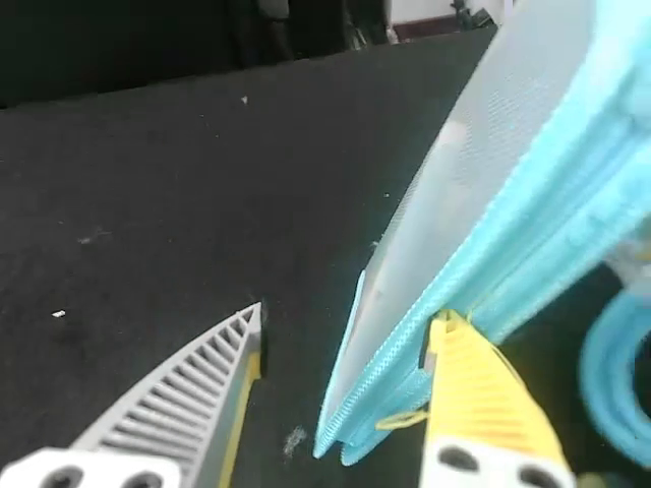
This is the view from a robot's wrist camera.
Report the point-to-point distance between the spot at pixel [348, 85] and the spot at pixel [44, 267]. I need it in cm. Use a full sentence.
The Euclidean distance from the spot at pixel [348, 85] to the spot at pixel [44, 267] measures 32 centimeters.
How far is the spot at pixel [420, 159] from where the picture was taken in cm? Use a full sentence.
From where the picture was taken, the spot at pixel [420, 159] is about 39 centimeters away.
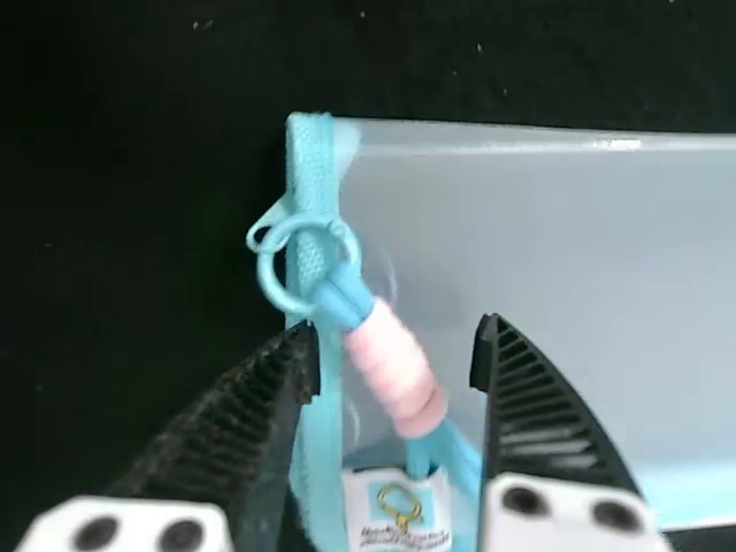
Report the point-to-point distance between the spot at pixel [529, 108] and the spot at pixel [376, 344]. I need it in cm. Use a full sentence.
The Euclidean distance from the spot at pixel [529, 108] to the spot at pixel [376, 344] measures 8 centimeters.
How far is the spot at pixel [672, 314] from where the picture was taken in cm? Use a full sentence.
From where the picture was taken, the spot at pixel [672, 314] is about 18 centimeters away.
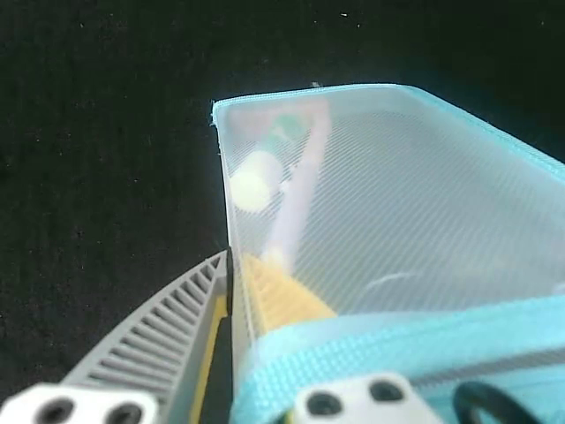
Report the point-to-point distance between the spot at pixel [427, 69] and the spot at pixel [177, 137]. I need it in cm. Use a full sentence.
The Euclidean distance from the spot at pixel [427, 69] to the spot at pixel [177, 137] measures 16 centimeters.
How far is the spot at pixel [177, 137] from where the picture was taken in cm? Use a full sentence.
From where the picture was taken, the spot at pixel [177, 137] is about 24 centimeters away.
